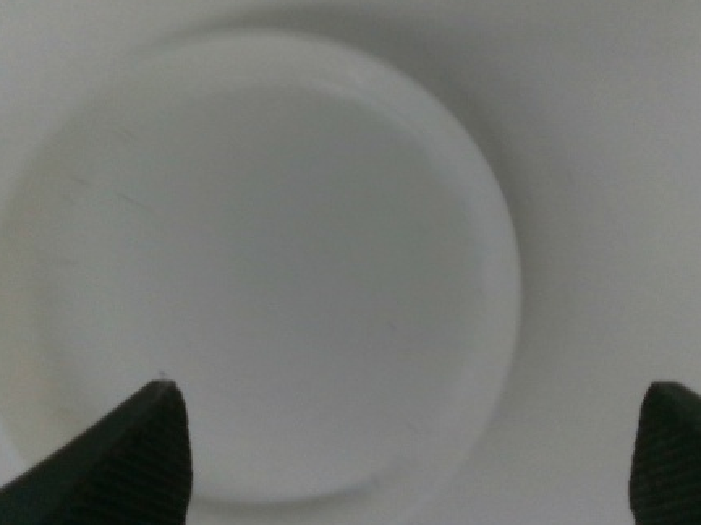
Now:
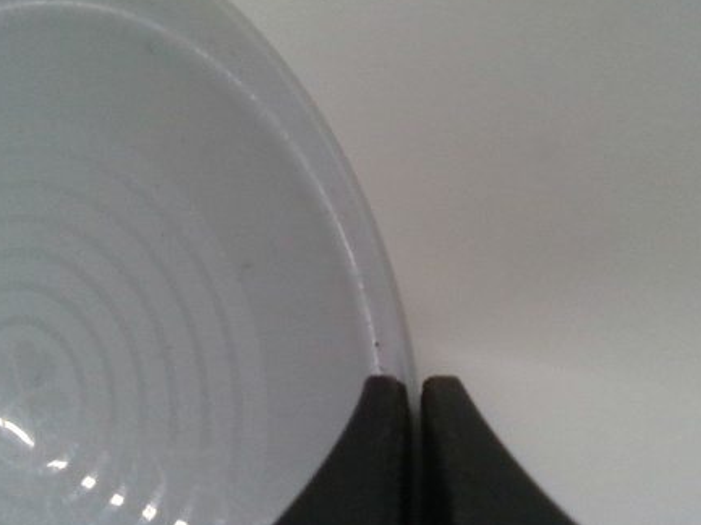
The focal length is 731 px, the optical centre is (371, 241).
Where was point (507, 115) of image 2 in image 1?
out of view
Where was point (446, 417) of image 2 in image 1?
on the gripper
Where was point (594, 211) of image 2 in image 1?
out of view
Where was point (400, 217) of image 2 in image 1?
out of view
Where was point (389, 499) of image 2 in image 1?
on the gripper
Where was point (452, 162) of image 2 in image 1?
out of view
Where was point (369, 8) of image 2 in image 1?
out of view
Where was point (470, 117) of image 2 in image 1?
out of view
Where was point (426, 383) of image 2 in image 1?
on the gripper
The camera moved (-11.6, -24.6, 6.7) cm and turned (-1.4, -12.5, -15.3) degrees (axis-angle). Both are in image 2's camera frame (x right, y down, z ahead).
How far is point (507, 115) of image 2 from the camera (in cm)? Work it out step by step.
Same point in image 1: out of view, so can't triangulate
Depth ≈ 27.2 cm
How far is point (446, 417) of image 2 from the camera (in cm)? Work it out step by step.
Same point in image 1: it moves with the camera, so can't triangulate
Depth ≈ 10.0 cm
